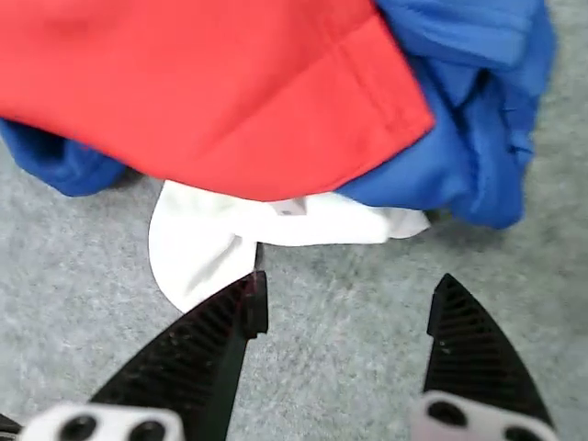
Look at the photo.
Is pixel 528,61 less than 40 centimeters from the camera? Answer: yes
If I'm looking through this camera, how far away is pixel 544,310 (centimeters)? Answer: around 22.1 centimeters
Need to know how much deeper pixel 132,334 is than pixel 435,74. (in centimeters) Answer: around 7.4 centimeters
